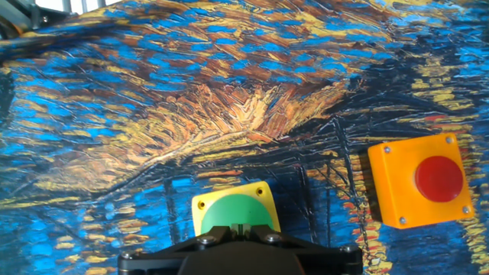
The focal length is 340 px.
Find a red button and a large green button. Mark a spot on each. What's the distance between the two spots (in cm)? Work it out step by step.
Red button: pixel (422, 182), depth ≈ 29.0 cm
Large green button: pixel (231, 212), depth ≈ 27.8 cm
Gap across the image ≈ 16.1 cm
Depth gap = 29.0 − 27.8 = 1.2 cm
Total distance = √(gap across the image² + depth gap²) = √(16.1² + 1.2²) = 16.1 cm
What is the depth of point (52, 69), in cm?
38.8
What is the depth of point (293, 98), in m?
0.387
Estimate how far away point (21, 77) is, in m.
0.386
